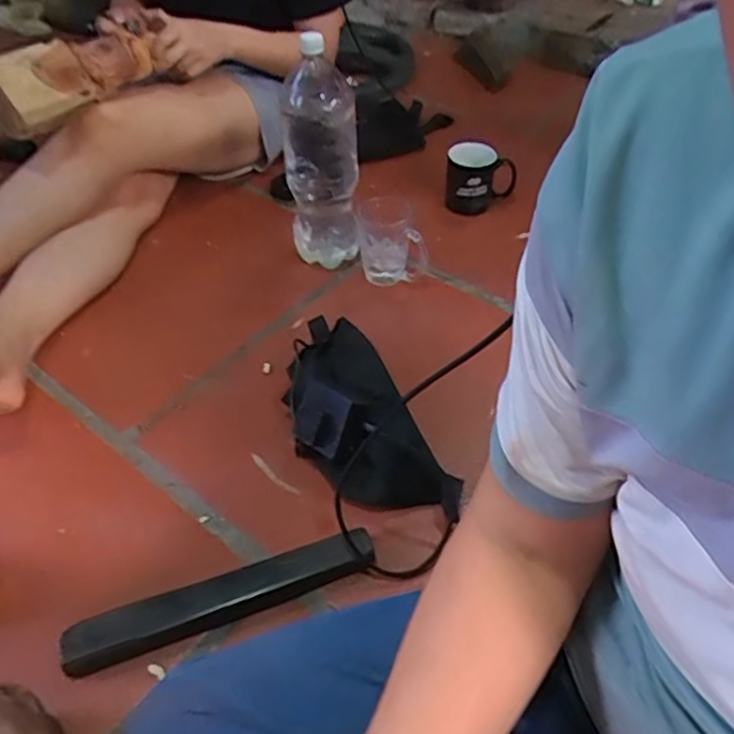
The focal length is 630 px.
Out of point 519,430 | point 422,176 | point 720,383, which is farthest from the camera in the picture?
point 422,176

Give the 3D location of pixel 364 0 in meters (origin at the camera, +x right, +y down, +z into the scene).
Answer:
(-0.006, -0.958, 1.651)

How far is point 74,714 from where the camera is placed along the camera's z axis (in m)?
0.57

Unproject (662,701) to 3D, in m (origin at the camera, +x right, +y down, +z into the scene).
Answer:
(0.155, 0.176, 0.332)

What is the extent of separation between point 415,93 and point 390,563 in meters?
1.05

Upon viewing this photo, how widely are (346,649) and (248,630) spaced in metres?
0.21

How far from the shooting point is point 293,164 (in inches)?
35.26

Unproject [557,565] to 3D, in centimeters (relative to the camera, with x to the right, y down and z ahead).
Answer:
(10.8, 11.3, 35.8)

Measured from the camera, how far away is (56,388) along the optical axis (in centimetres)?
81.9

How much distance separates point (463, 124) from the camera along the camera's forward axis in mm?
1341

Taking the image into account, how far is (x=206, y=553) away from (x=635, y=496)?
52.9cm

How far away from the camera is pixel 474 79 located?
4.689ft

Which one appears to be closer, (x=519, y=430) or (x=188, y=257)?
(x=519, y=430)

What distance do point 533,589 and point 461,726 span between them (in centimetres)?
8.0

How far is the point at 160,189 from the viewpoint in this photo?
1036mm

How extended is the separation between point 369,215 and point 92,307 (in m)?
0.42

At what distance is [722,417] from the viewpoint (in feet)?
0.71

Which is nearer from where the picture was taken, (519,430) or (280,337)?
(519,430)

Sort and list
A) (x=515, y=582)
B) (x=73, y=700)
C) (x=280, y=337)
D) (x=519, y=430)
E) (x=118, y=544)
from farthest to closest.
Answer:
1. (x=280, y=337)
2. (x=118, y=544)
3. (x=73, y=700)
4. (x=515, y=582)
5. (x=519, y=430)

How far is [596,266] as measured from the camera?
0.24 m

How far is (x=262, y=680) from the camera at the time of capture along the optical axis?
44.0 centimetres

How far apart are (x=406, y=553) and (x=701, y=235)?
1.683ft

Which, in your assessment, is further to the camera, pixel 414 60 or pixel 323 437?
pixel 414 60
